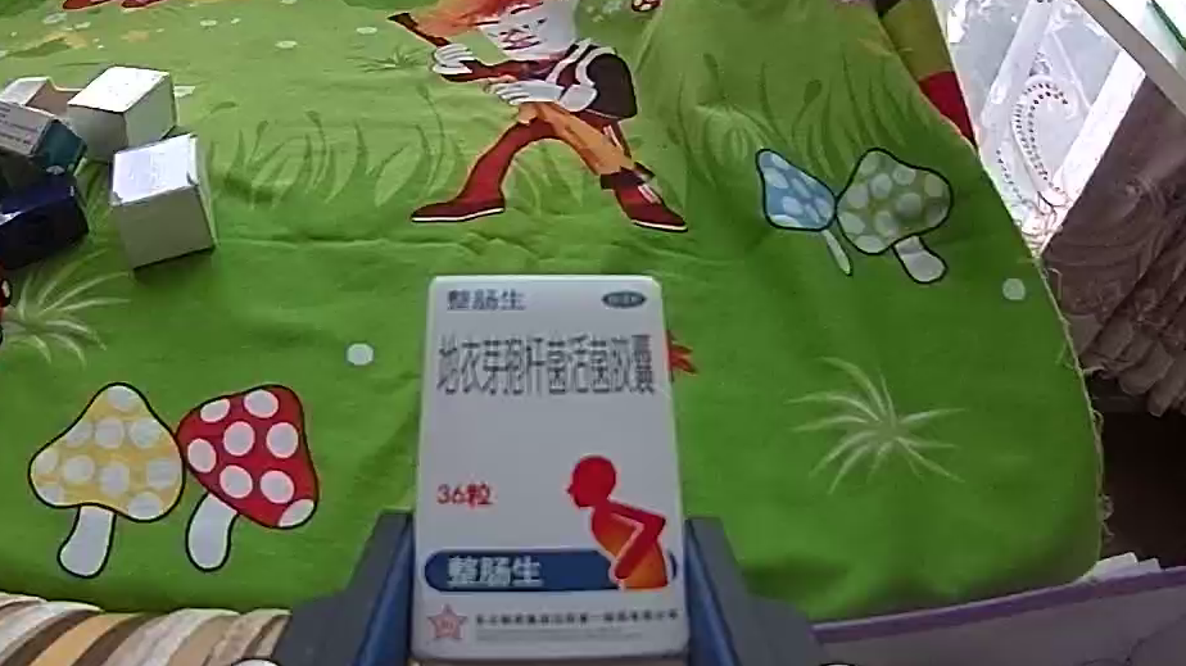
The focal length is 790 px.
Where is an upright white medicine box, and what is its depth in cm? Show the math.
Position in the image: (550, 465)
Edge pixels: (417, 469), (678, 469)
Size in the image = 678 - 417 = 261 px
Real size ≈ 3.9 cm
Depth = focal length * real size / size in the image = 790 * 3.9 / 261 = 11.8 cm
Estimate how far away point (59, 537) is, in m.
0.224
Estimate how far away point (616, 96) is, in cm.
41.4
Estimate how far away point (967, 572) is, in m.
0.236
